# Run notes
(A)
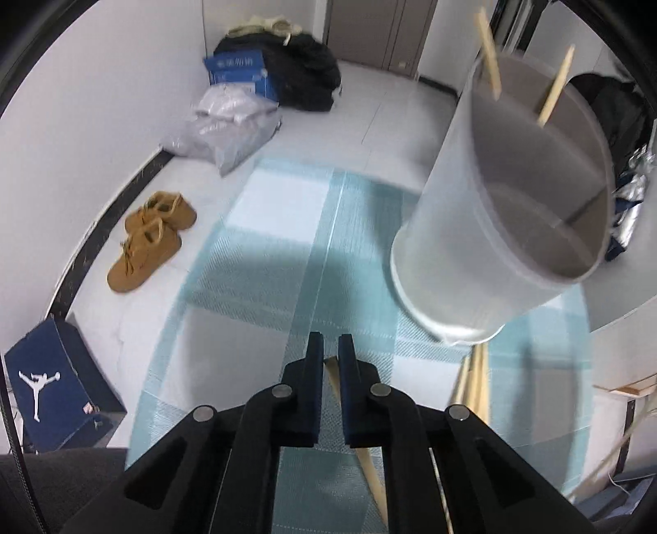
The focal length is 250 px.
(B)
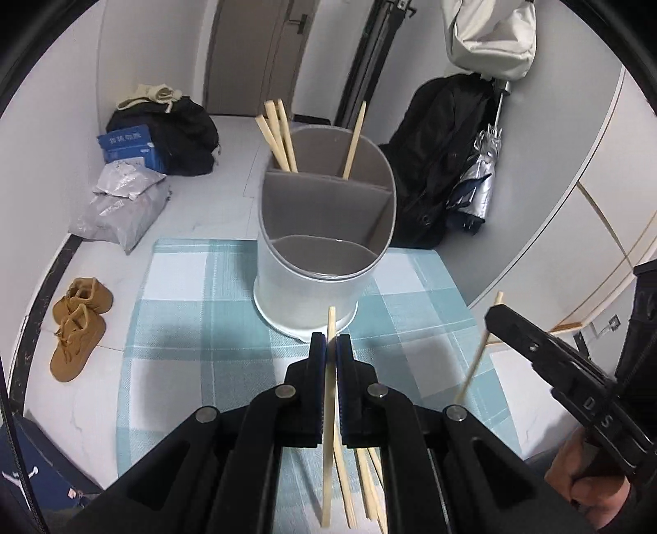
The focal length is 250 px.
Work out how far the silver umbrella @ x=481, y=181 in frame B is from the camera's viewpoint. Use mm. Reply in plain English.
Looks like 368 mm.
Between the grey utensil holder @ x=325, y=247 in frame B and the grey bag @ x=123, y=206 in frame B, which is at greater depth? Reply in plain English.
Farther: the grey bag
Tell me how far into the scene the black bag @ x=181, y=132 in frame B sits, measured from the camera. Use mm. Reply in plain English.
It's 858 mm away.
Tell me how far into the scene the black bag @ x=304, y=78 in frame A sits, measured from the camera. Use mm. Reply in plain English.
I'd say 823 mm.
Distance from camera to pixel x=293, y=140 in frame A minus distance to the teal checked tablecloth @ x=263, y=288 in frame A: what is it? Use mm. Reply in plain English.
Around 745 mm deeper.
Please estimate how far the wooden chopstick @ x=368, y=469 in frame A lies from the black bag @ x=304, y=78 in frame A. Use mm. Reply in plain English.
That's roughly 1206 mm.
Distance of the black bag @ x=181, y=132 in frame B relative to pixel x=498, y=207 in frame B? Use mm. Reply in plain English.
roughly 1215 mm
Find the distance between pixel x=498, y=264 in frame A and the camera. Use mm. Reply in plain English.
Somewhere near 91 mm.
